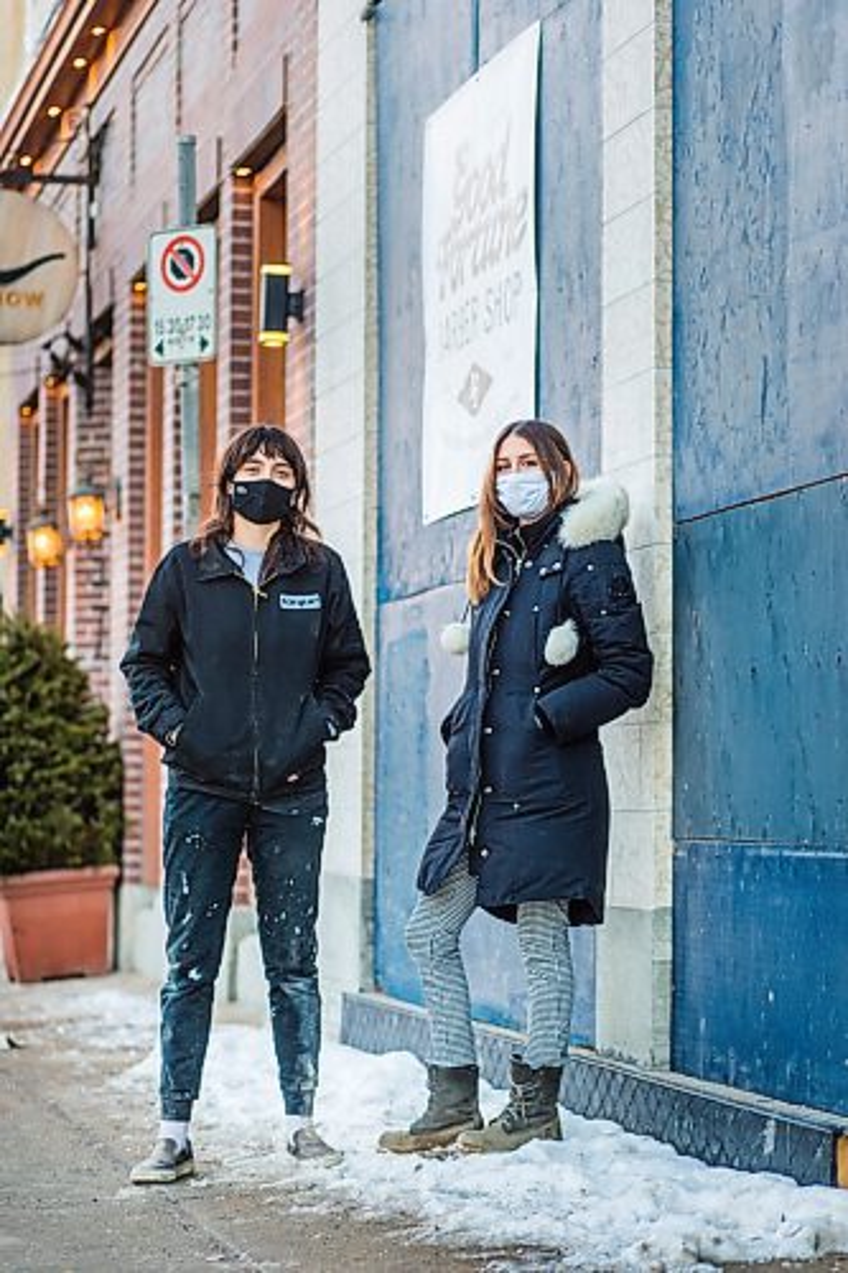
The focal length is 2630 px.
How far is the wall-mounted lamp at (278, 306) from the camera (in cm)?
1122.7
